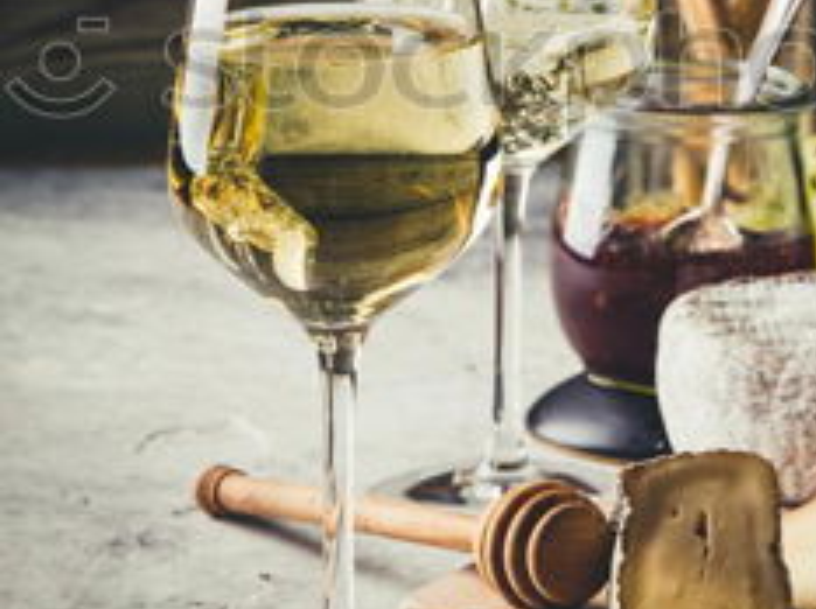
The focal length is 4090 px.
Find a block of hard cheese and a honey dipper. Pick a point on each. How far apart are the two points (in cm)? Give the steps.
Block of hard cheese: pixel (698, 561), depth ≈ 99.1 cm
Honey dipper: pixel (499, 540), depth ≈ 101.9 cm
Offset across the image ≈ 4.9 cm
Depth offset = 101.9 - 99.1 = 2.8 cm
Total distance = sqrt(offset across the image^2 + depth offset^2) = sqrt(4.9^2 + 2.8^2) = 5.6 cm
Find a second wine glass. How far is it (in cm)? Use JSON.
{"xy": [534, 1], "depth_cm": 110.8}
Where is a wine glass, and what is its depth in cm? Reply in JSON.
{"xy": [330, 197], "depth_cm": 93.9}
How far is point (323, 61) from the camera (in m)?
0.944
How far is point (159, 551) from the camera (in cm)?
108.5
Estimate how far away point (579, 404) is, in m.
1.190
